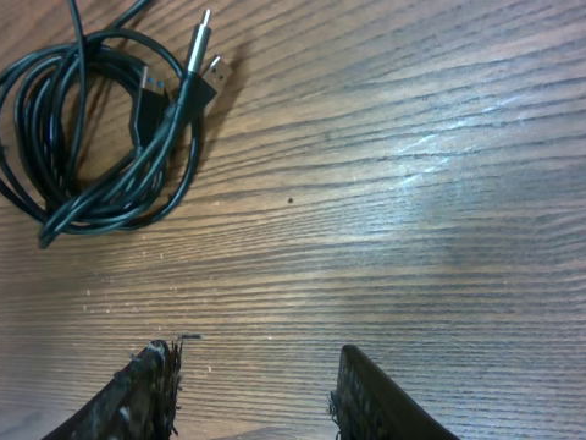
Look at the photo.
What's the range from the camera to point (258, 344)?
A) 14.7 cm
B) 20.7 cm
B
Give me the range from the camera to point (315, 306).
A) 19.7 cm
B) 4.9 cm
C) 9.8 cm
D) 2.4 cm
A
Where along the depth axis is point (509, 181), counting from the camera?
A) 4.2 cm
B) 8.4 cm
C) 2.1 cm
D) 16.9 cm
D
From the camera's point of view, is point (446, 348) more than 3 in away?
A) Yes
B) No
A
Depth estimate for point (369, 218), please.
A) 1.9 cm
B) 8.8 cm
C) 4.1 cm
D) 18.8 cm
D
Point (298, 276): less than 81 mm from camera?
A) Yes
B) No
B
